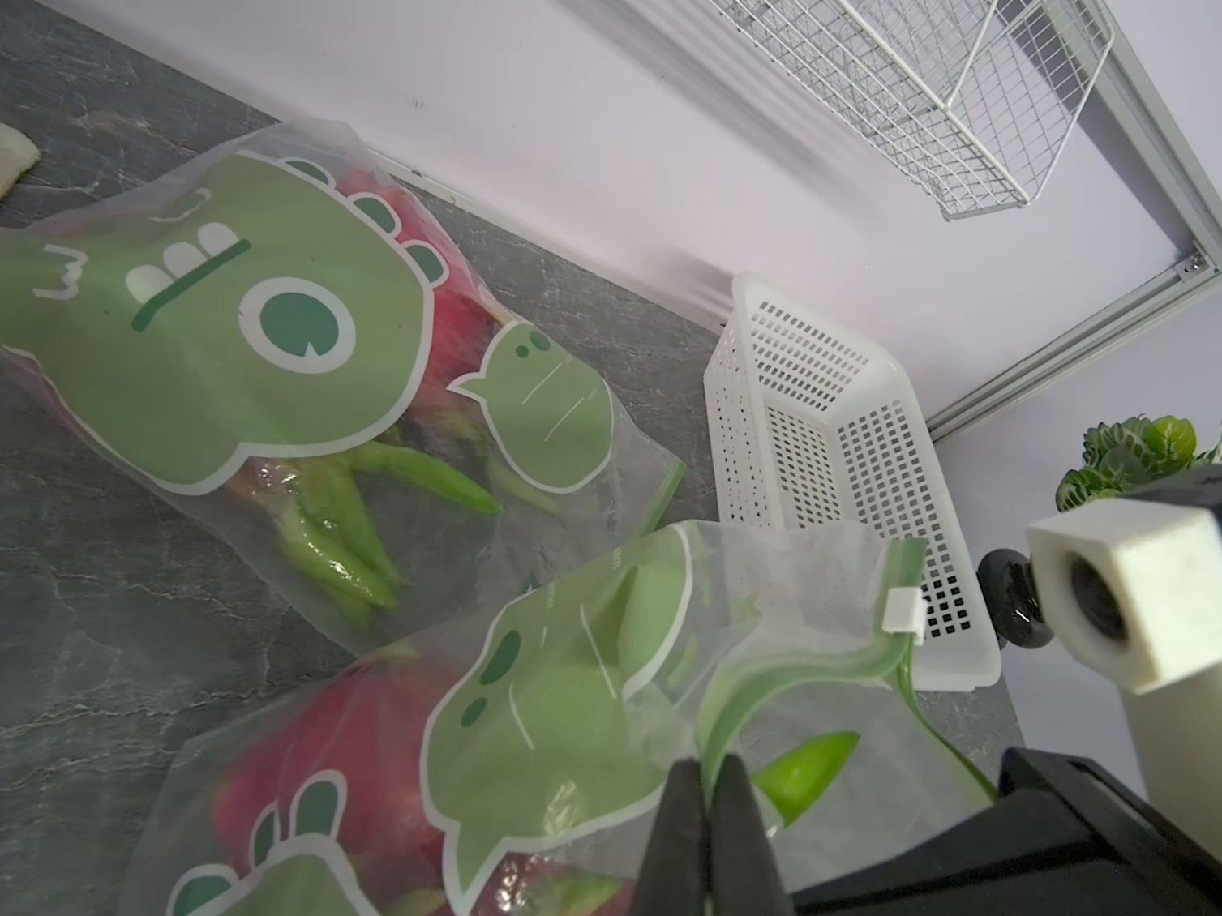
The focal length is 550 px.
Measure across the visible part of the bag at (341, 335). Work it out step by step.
Real size ≈ 19.0 cm
Opposite edges: (190, 516), (437, 223)
Size in pixels = √((437 - 190)² + (516 - 223)²) = 383 px
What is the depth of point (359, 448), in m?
0.26
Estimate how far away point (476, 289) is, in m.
0.33
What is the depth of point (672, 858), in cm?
7.2
